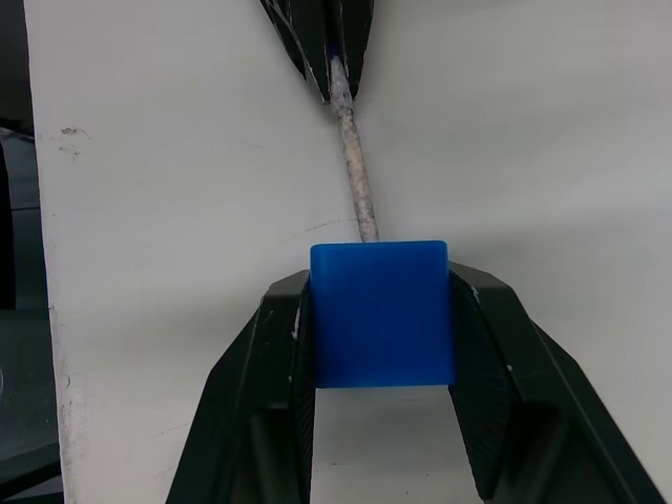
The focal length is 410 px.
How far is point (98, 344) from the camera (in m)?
0.106
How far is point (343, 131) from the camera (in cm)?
11.0
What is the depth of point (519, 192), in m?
0.116
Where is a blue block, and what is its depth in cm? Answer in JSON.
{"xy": [381, 307], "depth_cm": 8.1}
